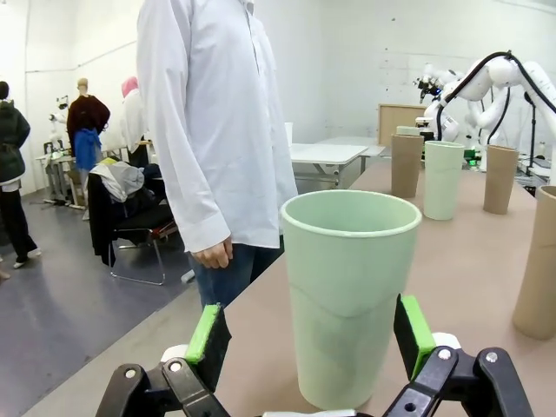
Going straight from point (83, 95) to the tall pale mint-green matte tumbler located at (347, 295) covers 3.8 m.
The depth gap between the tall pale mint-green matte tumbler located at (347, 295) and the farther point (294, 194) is 0.7 m.
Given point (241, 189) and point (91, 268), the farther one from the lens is point (91, 268).
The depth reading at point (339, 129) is 3.8 m.
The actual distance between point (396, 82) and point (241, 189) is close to 3.4 m.
